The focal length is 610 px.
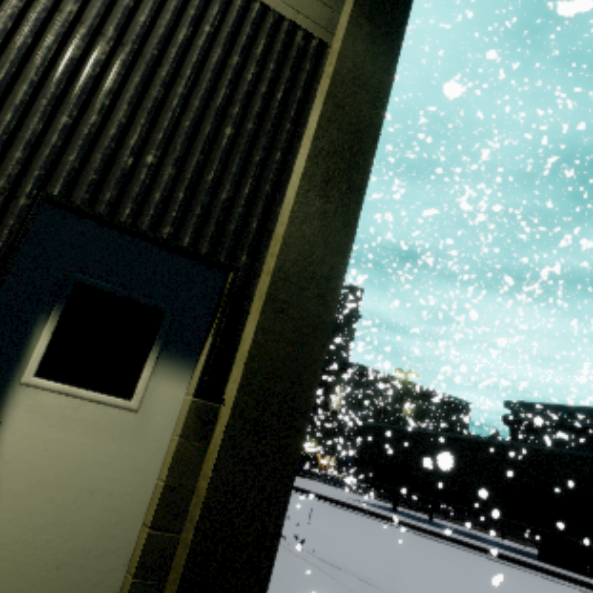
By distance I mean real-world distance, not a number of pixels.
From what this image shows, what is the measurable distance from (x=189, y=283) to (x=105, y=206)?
90 centimetres

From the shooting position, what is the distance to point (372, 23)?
582 centimetres

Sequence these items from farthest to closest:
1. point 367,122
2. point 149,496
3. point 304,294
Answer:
point 367,122, point 304,294, point 149,496

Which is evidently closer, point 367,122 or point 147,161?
point 147,161

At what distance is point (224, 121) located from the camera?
5176 millimetres

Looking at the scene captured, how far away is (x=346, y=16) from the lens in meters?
5.74

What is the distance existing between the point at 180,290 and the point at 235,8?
2.57m

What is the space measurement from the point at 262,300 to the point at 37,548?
214cm

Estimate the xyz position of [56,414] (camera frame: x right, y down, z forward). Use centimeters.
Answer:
(-160, 73, 463)

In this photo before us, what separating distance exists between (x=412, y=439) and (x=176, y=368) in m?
26.2

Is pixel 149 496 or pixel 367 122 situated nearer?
pixel 149 496

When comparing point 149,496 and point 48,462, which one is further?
point 149,496

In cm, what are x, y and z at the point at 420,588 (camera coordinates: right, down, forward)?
(246, 537, 1269)

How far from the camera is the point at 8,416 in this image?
4490 millimetres

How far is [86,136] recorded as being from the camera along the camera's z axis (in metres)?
4.63

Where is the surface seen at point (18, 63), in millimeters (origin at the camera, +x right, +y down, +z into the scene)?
(-1988, -1707, 4420)

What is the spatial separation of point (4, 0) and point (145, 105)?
3.94 ft

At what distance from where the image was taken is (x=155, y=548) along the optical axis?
478 cm

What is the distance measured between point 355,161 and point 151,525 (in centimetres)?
330

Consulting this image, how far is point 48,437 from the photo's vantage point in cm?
460

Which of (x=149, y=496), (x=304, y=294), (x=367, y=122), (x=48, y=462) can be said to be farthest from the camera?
(x=367, y=122)

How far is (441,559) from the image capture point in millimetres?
18414

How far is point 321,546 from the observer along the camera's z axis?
1535 cm
